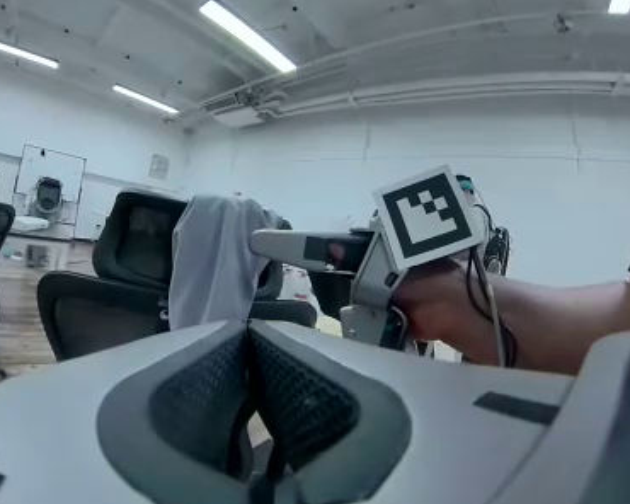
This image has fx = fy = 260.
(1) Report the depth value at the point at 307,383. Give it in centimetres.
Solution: 9 cm
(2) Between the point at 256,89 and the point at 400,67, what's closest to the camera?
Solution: the point at 400,67
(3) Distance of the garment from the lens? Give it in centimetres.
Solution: 27 cm
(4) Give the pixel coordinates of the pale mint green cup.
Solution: I can't answer that: there isn't a pale mint green cup in the photo.
